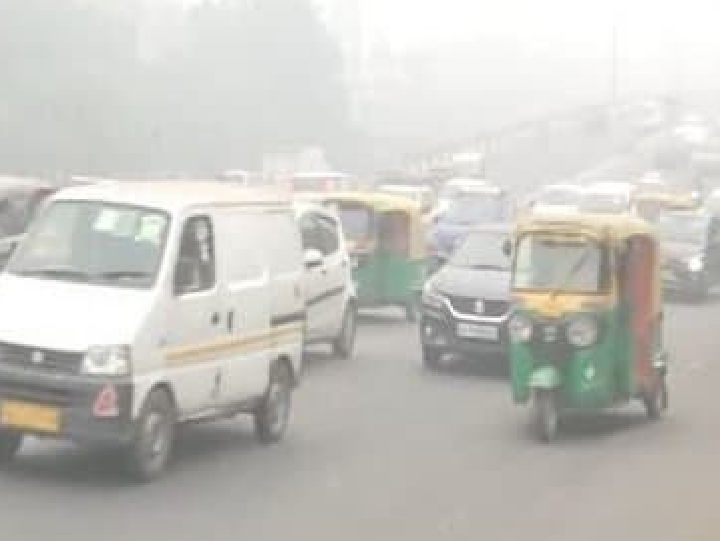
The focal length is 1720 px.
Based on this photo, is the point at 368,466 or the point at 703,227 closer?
the point at 368,466

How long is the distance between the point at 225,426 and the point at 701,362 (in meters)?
9.33

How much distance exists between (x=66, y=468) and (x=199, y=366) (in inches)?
43.6

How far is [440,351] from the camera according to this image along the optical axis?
60.7ft

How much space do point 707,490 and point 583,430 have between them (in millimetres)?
2856

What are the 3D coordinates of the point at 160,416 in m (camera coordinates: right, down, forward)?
(-1.27, 0.93, 10.97)

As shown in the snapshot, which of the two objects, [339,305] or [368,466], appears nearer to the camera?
[368,466]

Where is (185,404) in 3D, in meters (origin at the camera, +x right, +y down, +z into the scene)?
(-1.14, 0.88, 11.32)

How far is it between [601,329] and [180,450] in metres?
3.85

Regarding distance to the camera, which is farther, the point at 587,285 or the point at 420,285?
the point at 420,285

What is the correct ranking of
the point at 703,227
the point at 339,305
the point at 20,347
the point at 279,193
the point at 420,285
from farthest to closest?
the point at 703,227, the point at 420,285, the point at 339,305, the point at 279,193, the point at 20,347

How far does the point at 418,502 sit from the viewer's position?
10734mm

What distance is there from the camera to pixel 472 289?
60.6 feet

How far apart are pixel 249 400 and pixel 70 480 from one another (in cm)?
205

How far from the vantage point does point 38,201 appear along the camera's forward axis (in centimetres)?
1925

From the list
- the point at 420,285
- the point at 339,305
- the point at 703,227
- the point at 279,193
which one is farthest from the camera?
the point at 703,227

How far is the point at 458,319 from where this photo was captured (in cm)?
1838

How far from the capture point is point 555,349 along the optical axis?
45.8 ft

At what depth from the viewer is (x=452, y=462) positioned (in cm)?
1256

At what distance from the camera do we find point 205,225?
38.4ft

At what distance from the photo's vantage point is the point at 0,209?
1882cm

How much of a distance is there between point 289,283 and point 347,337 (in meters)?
6.08

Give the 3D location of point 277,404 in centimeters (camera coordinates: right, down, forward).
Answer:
(-62, 101, 1293)
